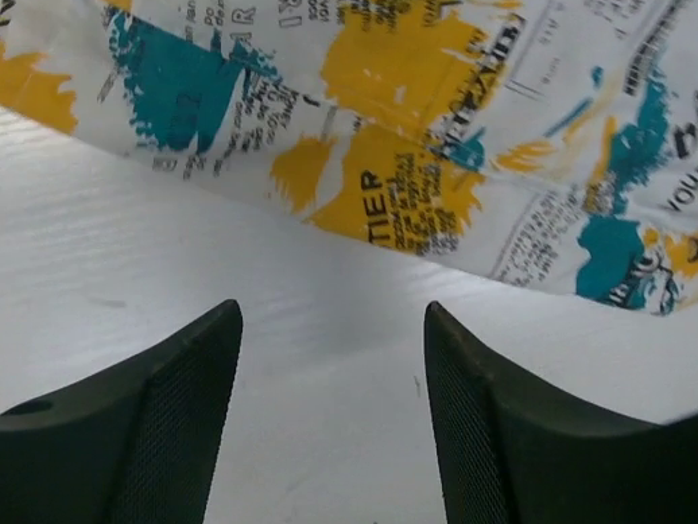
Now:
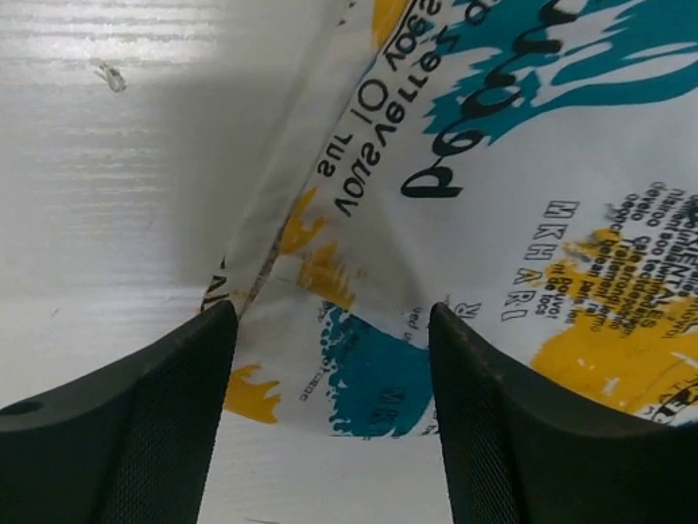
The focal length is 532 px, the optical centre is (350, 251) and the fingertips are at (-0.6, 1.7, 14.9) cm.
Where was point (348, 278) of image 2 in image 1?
out of view
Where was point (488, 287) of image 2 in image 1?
out of view
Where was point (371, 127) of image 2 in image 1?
out of view
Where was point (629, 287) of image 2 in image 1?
out of view
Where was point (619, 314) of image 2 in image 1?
[378, 4]
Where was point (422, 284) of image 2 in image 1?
out of view
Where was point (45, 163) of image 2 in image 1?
out of view
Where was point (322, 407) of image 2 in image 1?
[121, 110]
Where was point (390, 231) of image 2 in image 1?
out of view
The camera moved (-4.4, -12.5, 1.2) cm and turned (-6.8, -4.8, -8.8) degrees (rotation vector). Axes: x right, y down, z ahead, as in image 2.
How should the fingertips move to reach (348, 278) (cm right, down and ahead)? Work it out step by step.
Match in image 1: out of view, so can't triangulate
Depth ≈ 15.5 cm
Right of the camera = (x - centre x) × depth / focal length = (348 - 350) × 15.5 / 532 = -0.1 cm
Down from the camera = (y - centre y) × depth / focal length = (278 - 251) × 15.5 / 532 = 0.8 cm
From the fingertips = (right, down, depth) - fingertips = (-0.1, 0.8, 15.5) - (-0.6, 1.7, 14.9) = (0.5, -0.9, 0.6) cm
Between the fingers? maybe
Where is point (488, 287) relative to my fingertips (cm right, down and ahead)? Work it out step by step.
Match in image 1: out of view, so can't triangulate
Depth ≈ 16.0 cm
Right of the camera = (x - centre x) × depth / focal length = (488 - 350) × 16.0 / 532 = 4.2 cm
Down from the camera = (y - centre y) × depth / focal length = (287 - 251) × 16.0 / 532 = 1.1 cm
From the fingertips = (right, down, depth) - fingertips = (4.2, 1.1, 16.0) - (-0.6, 1.7, 14.9) = (4.8, -0.6, 1.1) cm
Between the fingers? maybe
